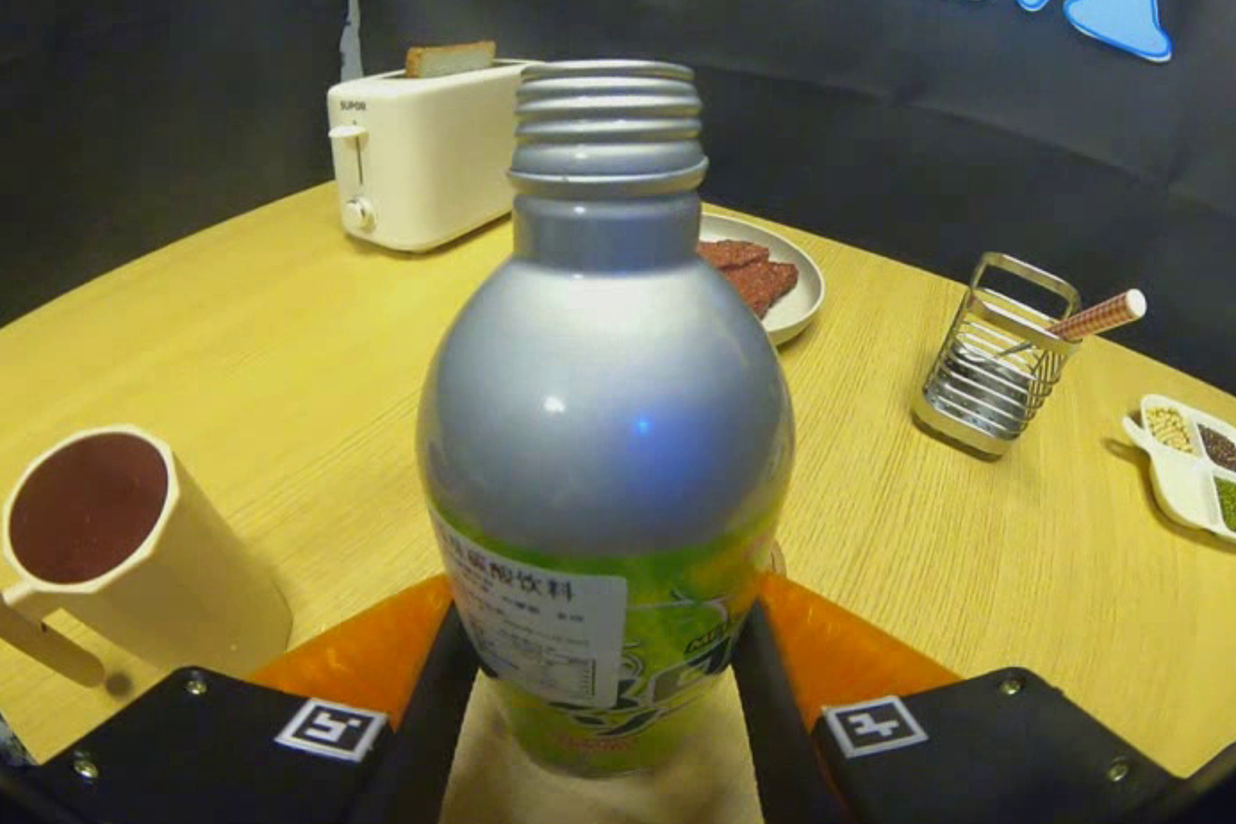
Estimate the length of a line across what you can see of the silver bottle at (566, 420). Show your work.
Real span: about 5.7 cm
Endpoints: (420, 445), (786, 384)
Span in pixels = sqrt((786 - 420)^2 + (445 - 384)^2) = 371 px
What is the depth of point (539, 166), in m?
0.08
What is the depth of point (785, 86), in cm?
56.5
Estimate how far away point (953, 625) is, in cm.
19.0
